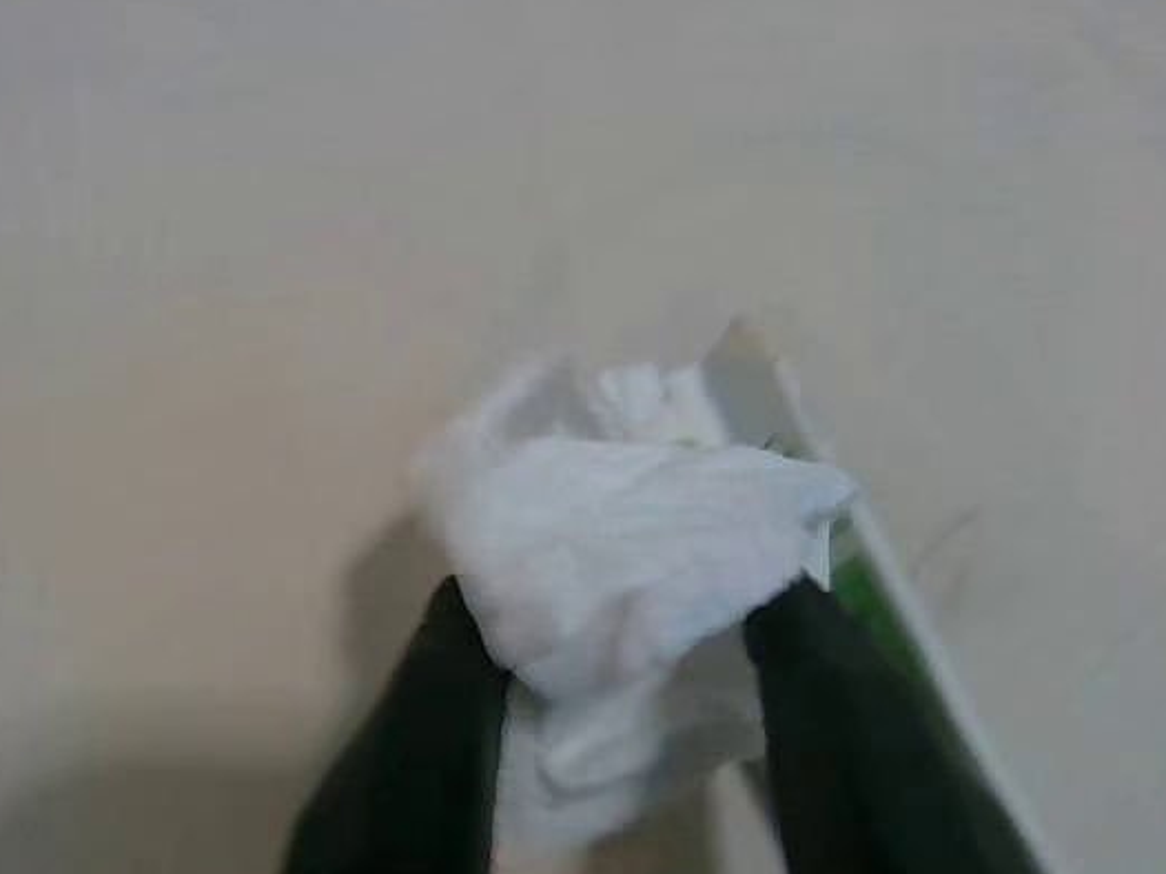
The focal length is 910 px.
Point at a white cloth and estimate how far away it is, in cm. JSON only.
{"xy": [604, 557], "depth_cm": 8.8}
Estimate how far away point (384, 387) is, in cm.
12.7
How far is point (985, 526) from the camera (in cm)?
13.4
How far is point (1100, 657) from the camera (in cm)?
12.8
